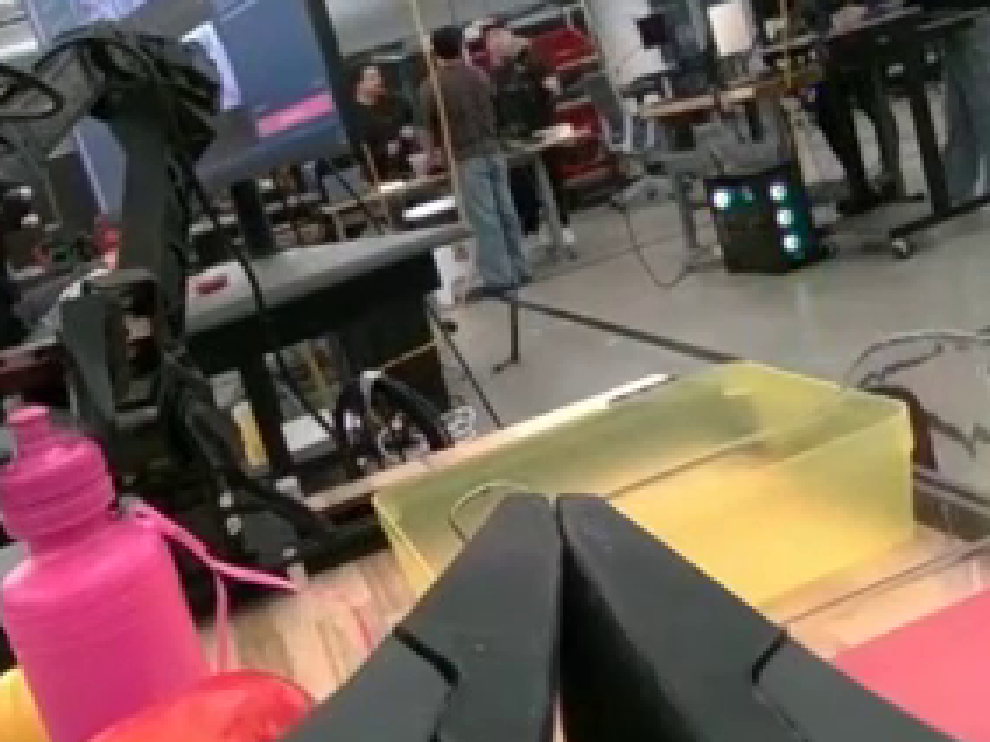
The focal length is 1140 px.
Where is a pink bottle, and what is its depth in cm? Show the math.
Location: (99, 621)
Edge pixels: (0, 599), (162, 533)
Size in pixels = sqrt((162 - 0)**2 + (599 - 533)**2) = 175 px
Physical size ~ 6.5 cm
Depth = focal length * physical size / size in pixels = 1140 * 6.5 / 175 = 42.3 cm
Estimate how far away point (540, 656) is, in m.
0.072
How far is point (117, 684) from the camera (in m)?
0.431
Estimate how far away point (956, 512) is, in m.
0.559
